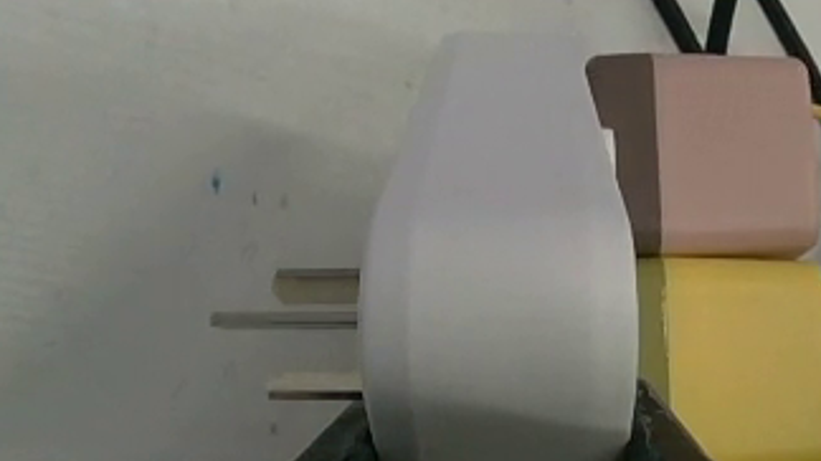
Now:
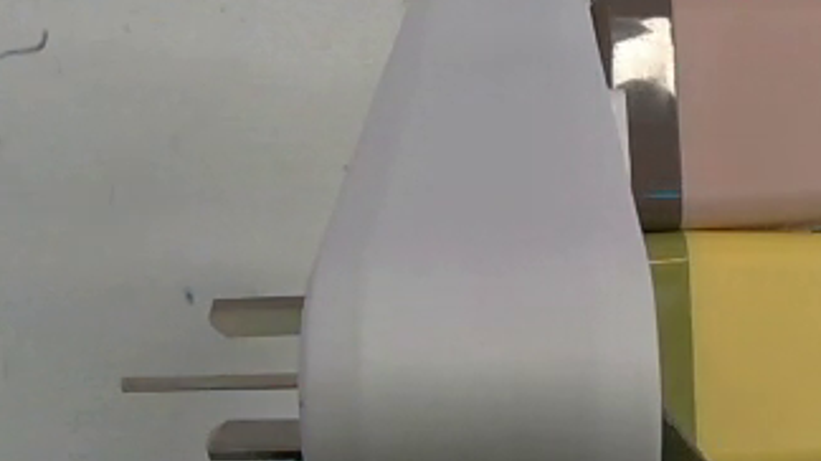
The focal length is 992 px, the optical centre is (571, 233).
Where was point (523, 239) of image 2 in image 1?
moved
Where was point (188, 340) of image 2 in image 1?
[204, 233]
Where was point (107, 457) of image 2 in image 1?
[85, 348]
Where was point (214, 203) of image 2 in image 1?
[262, 83]
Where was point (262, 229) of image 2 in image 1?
[308, 127]
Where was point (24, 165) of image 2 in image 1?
out of view
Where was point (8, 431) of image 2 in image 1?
out of view
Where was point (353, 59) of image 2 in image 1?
out of view
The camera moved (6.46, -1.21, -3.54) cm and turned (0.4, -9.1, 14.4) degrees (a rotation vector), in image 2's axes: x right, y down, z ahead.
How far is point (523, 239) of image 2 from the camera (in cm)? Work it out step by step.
Match in image 1: it moved, so can't triangulate
Estimated depth ≈ 8.9 cm
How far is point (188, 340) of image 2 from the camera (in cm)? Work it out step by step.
Match in image 1: (204, 233)
Lens distortion: small
Without the rotation = (204, 233) rotated by (-0.4, 9.1, -14.4) degrees = (385, 308)
Shift in x = 385 - 188 = 197 px
Pixels from centre = 385 - 571 = -186 px
Depth = (focal length × move right - pixels from centre × move ahead) / shift = (992 × 6.46 - (-186) × (-3.54)) / 197 = (6408.32 - 658.44) / 197 = 5749.88 / 197 = 29.2 cm
